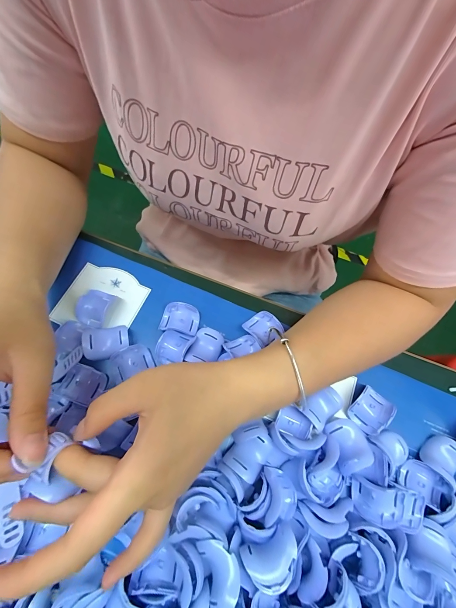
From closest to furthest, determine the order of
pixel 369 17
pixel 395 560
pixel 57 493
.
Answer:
pixel 369 17
pixel 57 493
pixel 395 560

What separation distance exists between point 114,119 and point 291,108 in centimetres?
14.1

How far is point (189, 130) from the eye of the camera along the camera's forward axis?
0.20 meters

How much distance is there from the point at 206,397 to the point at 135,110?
208mm

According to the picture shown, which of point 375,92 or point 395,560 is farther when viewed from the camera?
point 395,560

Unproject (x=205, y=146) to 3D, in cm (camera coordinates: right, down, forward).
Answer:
(-1.6, -11.7, 19.8)

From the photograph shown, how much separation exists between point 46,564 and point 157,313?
193mm

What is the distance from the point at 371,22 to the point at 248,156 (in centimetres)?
8.8

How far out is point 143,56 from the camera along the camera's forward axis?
0.17 meters

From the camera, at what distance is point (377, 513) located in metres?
0.21

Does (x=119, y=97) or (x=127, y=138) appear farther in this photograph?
(x=127, y=138)

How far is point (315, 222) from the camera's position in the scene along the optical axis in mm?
214

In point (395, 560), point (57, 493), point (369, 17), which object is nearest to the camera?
point (369, 17)

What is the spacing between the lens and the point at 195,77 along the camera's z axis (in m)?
0.17

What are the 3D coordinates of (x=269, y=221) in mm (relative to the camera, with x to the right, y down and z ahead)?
(34, -68, 219)

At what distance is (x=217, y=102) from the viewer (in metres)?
0.17

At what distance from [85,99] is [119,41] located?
9.5 centimetres

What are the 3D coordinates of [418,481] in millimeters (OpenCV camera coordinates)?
(165, 154, 231)

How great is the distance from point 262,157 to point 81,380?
0.24 m

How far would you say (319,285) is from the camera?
0.42 metres

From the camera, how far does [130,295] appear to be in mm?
285

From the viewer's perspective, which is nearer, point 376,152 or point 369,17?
point 369,17

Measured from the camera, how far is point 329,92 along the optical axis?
5.97 inches
